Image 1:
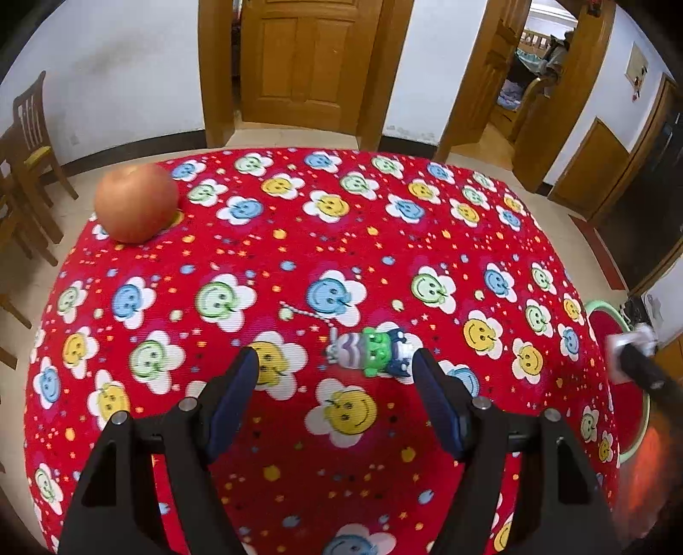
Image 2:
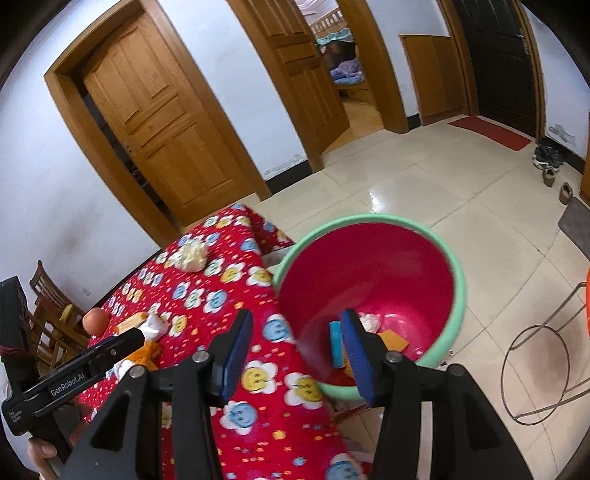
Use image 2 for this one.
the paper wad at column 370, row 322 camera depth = 42 centimeters
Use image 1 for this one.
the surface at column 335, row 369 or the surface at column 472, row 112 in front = the surface at column 335, row 369
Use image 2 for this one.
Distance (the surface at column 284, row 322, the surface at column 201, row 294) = 15 centimeters
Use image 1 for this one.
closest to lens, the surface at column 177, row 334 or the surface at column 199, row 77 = the surface at column 177, row 334
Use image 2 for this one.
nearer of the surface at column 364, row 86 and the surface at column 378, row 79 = the surface at column 378, row 79
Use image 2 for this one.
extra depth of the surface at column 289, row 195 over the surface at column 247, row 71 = 51 centimeters
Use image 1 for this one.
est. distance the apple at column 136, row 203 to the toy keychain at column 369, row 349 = 19 centimeters
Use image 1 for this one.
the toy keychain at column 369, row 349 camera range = 14 centimeters
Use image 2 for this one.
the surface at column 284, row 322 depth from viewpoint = 24 centimeters
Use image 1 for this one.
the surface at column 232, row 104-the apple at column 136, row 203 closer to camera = the apple at column 136, row 203
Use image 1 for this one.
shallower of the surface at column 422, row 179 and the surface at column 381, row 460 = the surface at column 381, row 460
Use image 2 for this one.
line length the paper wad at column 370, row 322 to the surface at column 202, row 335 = 31 centimeters
